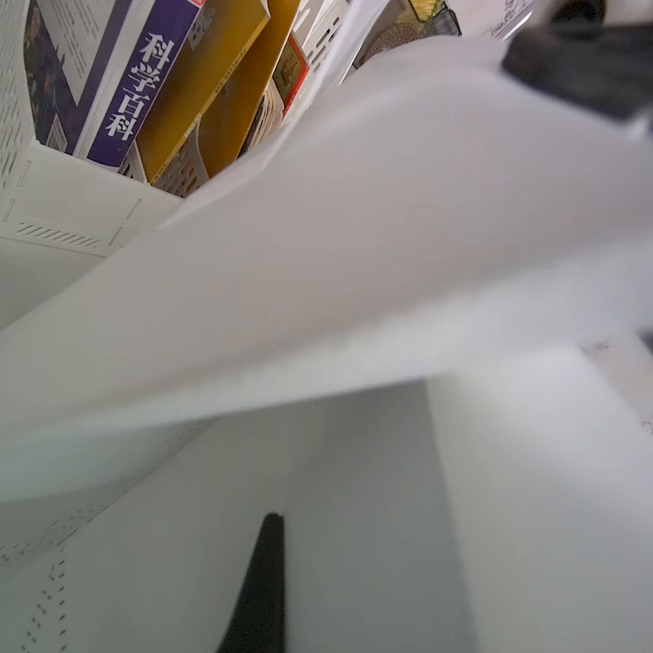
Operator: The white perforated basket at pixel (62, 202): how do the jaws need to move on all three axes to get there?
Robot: 17.1cm to the left, 3.8cm up, 22.7cm forward
